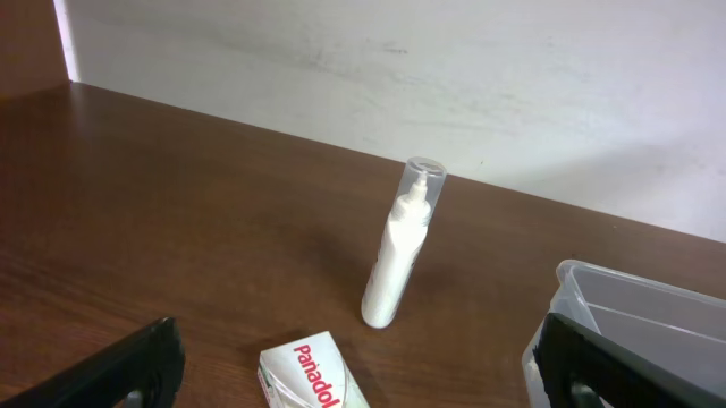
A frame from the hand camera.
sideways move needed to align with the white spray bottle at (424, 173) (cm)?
Right: 4 cm.

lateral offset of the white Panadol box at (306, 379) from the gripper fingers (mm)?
Left: 35 mm.

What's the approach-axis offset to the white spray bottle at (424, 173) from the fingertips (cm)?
About 17 cm.

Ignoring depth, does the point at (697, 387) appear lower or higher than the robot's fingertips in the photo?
Lower.

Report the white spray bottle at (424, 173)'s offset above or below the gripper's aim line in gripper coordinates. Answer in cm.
Down: 2 cm.

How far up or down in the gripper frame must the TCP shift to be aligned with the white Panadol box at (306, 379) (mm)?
Down: 125 mm.

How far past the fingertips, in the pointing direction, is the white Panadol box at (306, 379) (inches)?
About 3 in.

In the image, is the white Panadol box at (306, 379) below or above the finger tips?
Below.

